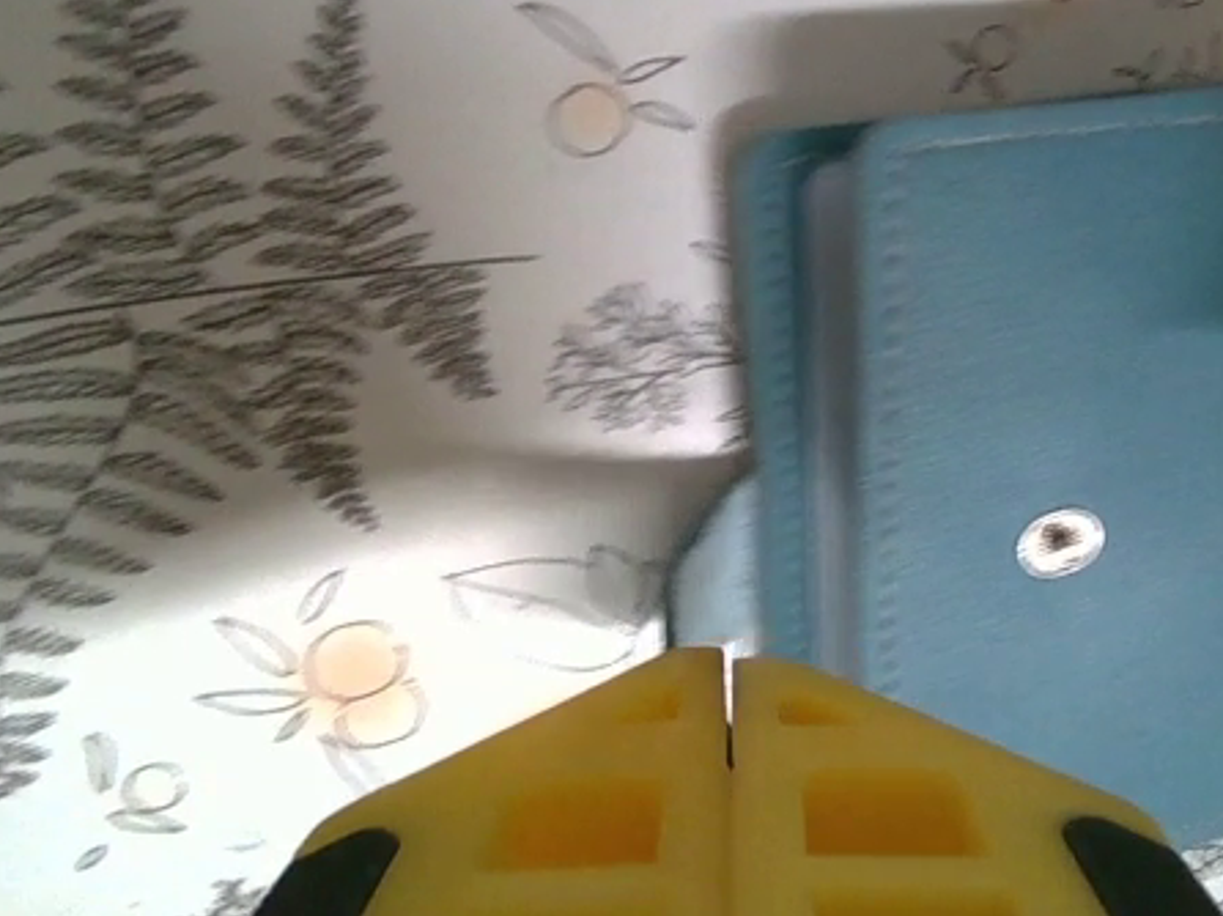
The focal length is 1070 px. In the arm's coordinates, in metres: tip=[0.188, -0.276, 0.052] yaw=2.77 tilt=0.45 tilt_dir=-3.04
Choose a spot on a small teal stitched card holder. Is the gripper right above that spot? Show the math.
Small teal stitched card holder: at (1024, 505)
Where the gripper would land: (597, 528)
Offset right in the image: about 0.047 m
Offset up in the image: about 0.002 m
Image right, in the arm's axes = (cos(yaw), sin(yaw)) = (cos(2.77), sin(2.77)) = (-0.932, 0.363)
Image up, in the arm's axes = (-sin(yaw), cos(yaw)) = (-0.363, -0.932)
Move = offset right * image right + offset up * image up = 0.047 * (-0.932, 0.363) + 0.002 * (-0.363, -0.932) = (-0.045, 0.015) m
Goal = tip + move = (0.188, -0.276) + (-0.045, 0.015) = (0.143, -0.261) m
Distance to move = sqrt((-0.045)^2 + 0.015^2) = 0.047 m
Lined up (within 0.02 m)? 0.047 >= 0.02, so no
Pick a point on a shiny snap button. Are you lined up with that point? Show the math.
Shiny snap button: at (1062, 544)
Where the gripper would land: (597, 528)
Offset right in the image: about 0.054 m
Offset up in the image: about -0.004 m
Image right, in the arm's axes = (cos(yaw), sin(yaw)) = (cos(2.77), sin(2.77)) = (-0.932, 0.363)
Image up, in the arm's axes = (-sin(yaw), cos(yaw)) = (-0.363, -0.932)
Move = offset right * image right + offset up * image up = 0.054 * (-0.932, 0.363) + (-0.004) * (-0.363, -0.932) = (-0.049, 0.023) m
Goal = tip + move = (0.188, -0.276) + (-0.049, 0.023) = (0.139, -0.253) m
Distance to move = sqrt((-0.049)^2 + 0.023^2) = 0.054 m
Lined up (within 0.02 m)? 0.054 >= 0.02, so no
